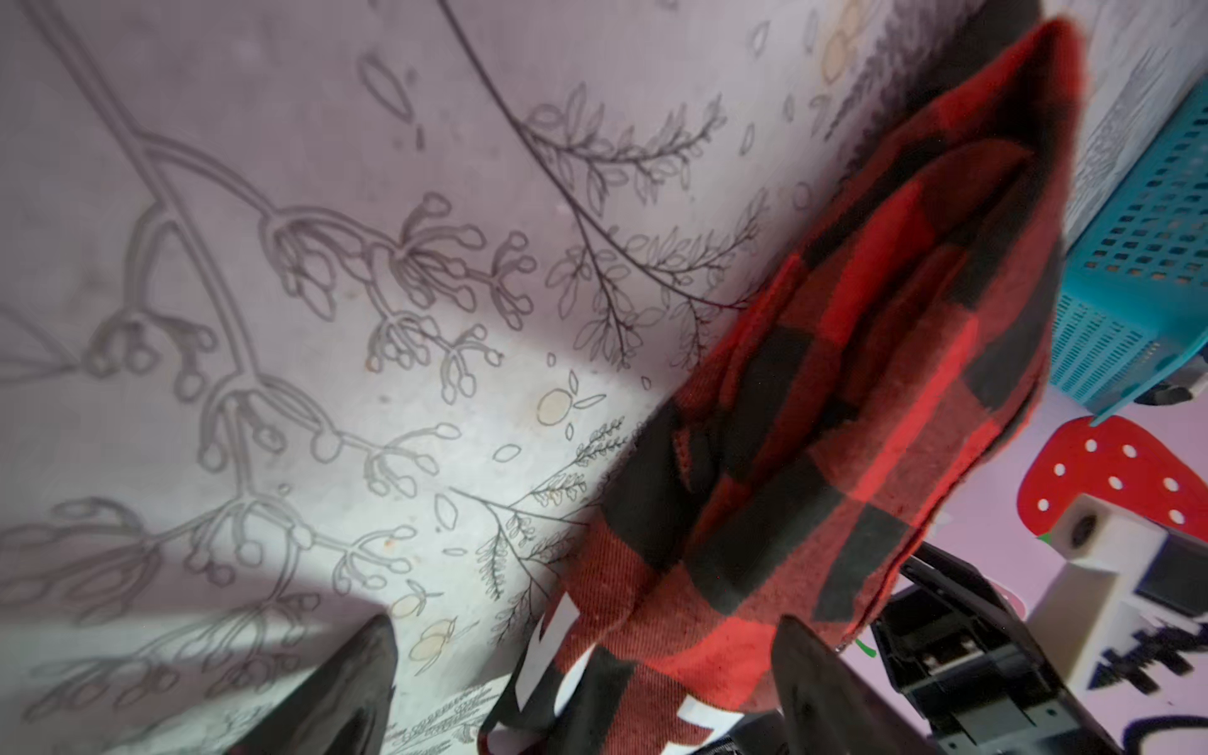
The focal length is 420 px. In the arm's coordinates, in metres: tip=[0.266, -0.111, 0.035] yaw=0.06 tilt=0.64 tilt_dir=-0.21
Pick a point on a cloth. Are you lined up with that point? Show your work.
Cloth: pixel (874, 375)
Going straight down, the gripper lands at: (523, 546)
Offset right in the image ≈ 0.071 m
Offset up in the image ≈ 0.045 m
Image right, in the arm's axes = (cos(yaw), sin(yaw)) = (cos(0.06), sin(0.06)) = (0.998, 0.060)
Image up, in the arm's axes = (-sin(yaw), cos(yaw)) = (-0.060, 0.998)
Move = offset right × image right + offset up × image up = 0.071 × (0.998, 0.060) + 0.045 × (-0.060, 0.998) = (0.068, 0.049) m
Goal = tip + move = (0.266, -0.111) + (0.068, 0.049) = (0.334, -0.062) m
Distance to move = √(0.068² + 0.049²) = 0.084 m
Lined up (within 0.02 m)? 0.084 ≥ 0.02, so no
